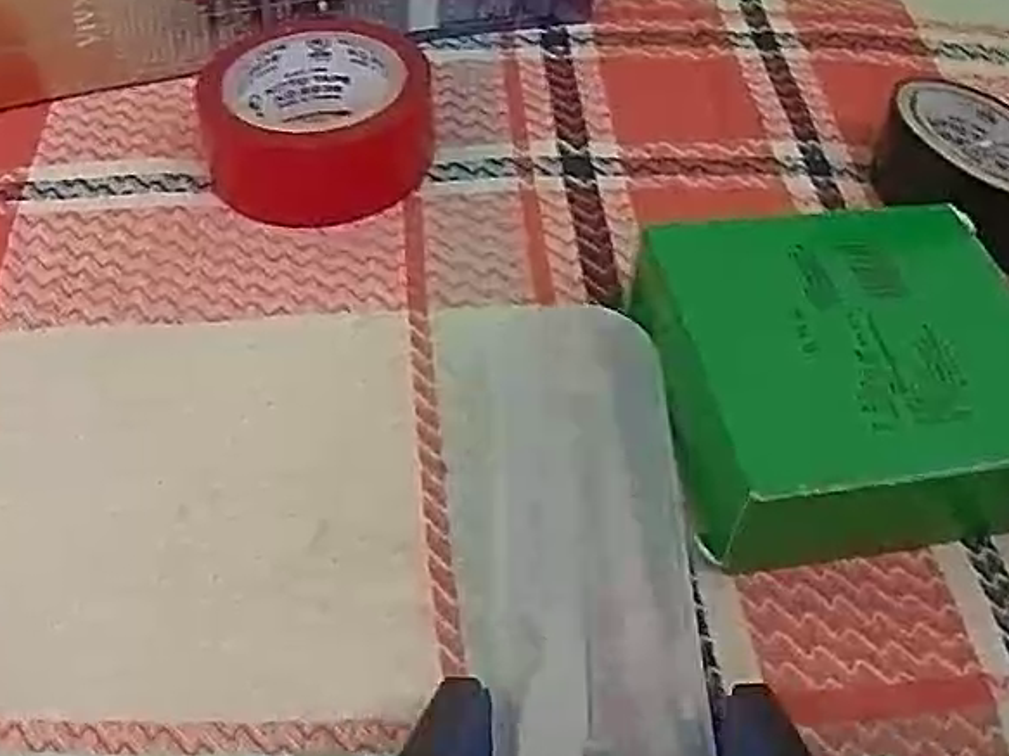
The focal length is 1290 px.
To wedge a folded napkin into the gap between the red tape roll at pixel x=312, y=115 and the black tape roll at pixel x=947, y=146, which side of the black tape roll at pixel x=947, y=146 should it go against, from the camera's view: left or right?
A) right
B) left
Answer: B
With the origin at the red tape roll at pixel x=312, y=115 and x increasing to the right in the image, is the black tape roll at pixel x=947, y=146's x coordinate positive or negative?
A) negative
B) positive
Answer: B
